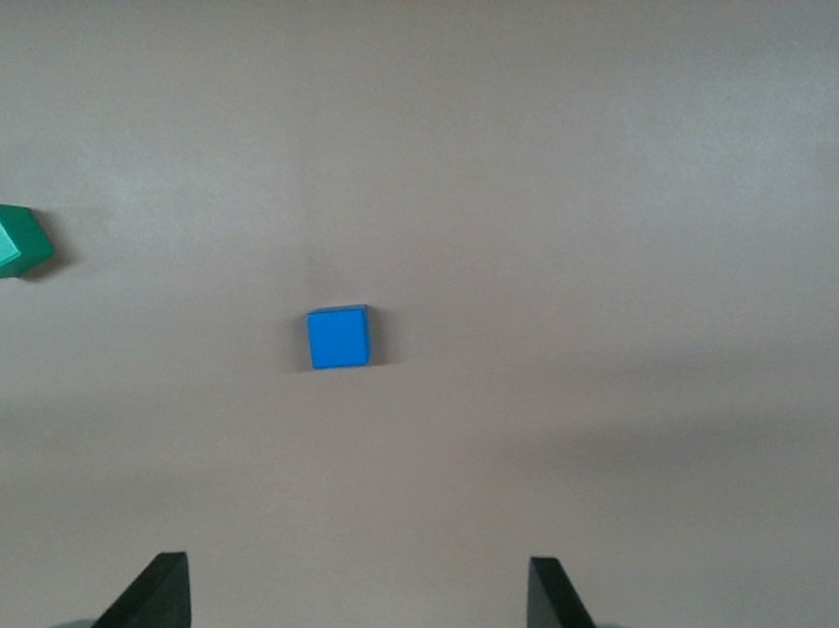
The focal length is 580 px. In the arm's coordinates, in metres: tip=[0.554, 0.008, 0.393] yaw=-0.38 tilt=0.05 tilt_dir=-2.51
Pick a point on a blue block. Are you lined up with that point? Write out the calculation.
Blue block: at (338, 334)
Where the gripper would land: (398, 358)
Offset right in the picture ≈ -0.050 m
Offset up in the picture ≈ 0.029 m
Picture right, in the arm's axes = (cos(yaw), sin(yaw)) = (cos(-0.38), sin(-0.38)) = (0.929, -0.371)
Picture up, in the arm's axes = (-sin(yaw), cos(yaw)) = (0.371, 0.929)
Move = offset right × picture right + offset up × picture up = -0.050 × (0.929, -0.371) + 0.029 × (0.371, 0.929) = (-0.036, 0.045) m
New position = tip + move = (0.554, 0.008) + (-0.036, 0.045) = (0.518, 0.053) m
Length of the move = √((-0.036)² + 0.045²) = 0.058 m
Lined up (within 0.02 m)? 0.058 ≥ 0.02, so no
